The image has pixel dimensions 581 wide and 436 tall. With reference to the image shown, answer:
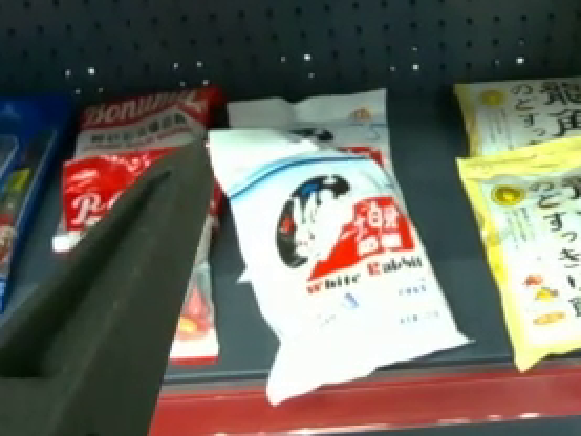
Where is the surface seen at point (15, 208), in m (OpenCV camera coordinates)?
(-0.202, -0.008, 0.576)

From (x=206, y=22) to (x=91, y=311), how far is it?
0.517 meters

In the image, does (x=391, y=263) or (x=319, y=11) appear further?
(x=319, y=11)

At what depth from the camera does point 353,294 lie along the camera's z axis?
0.442 metres

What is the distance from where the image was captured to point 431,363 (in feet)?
1.437

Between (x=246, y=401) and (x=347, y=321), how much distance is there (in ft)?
0.271

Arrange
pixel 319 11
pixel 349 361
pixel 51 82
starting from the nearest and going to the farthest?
pixel 349 361, pixel 319 11, pixel 51 82

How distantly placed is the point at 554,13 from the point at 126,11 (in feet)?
1.139

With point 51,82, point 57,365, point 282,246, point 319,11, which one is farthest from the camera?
point 51,82

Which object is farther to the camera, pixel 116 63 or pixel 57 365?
pixel 116 63

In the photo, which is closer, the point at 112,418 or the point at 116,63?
the point at 112,418

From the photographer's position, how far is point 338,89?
2.022 feet

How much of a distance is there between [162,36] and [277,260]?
23.4 centimetres

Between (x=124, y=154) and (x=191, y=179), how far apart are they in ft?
1.507

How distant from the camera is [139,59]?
613 millimetres

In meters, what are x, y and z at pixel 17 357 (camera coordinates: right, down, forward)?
(-0.031, 0.016, 0.089)

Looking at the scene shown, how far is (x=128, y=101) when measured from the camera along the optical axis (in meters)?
0.635

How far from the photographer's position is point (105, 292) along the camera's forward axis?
0.098m

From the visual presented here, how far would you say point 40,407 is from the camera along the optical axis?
81 mm

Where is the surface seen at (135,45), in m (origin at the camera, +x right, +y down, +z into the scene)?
(-0.124, -0.144, 0.603)

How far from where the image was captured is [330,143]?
0.550 m

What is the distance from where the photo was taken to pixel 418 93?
609 mm

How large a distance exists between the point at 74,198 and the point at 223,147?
0.125m
